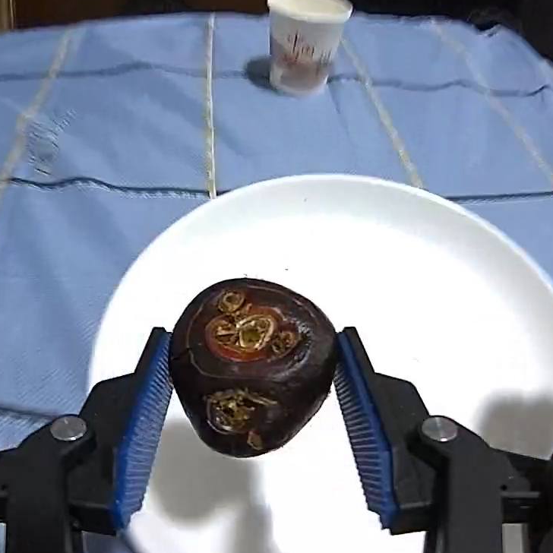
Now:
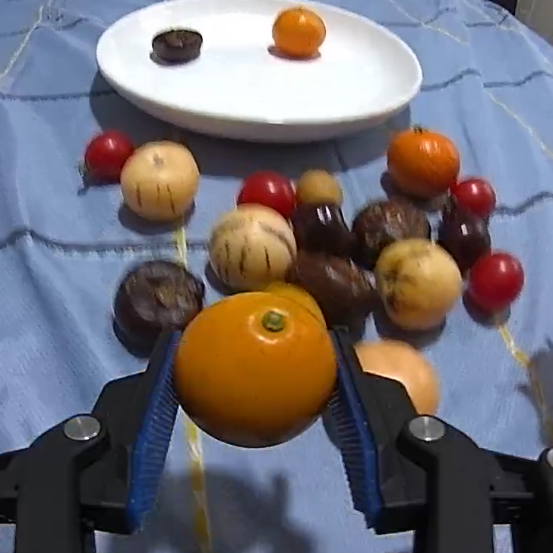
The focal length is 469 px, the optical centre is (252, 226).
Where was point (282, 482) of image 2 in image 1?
out of view
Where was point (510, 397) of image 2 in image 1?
out of view
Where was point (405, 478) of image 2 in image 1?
on the gripper
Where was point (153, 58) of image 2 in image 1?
hidden
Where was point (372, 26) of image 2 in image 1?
[538, 281]
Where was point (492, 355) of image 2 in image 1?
out of view
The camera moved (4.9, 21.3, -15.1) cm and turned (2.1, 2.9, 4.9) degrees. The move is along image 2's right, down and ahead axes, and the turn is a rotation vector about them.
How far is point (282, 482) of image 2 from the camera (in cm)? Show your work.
In image 1: out of view, so can't triangulate
Depth by eye ≈ 15.5 cm
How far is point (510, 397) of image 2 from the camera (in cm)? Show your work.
In image 1: out of view, so can't triangulate
Depth by eye ≈ 17.9 cm
